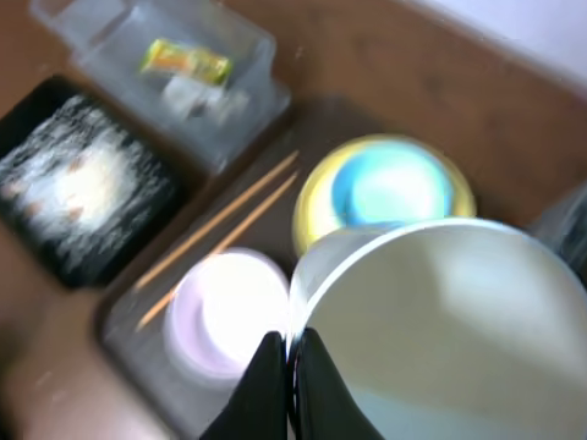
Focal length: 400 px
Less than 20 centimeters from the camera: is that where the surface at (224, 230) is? Nope.
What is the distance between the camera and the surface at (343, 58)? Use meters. About 0.534 meters.
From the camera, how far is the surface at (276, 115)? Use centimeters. About 50.3 centimeters.
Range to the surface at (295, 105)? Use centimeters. About 51.1 centimeters.
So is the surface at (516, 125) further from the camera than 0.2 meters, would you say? Yep.
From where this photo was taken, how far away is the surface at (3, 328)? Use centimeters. About 45.4 centimeters.
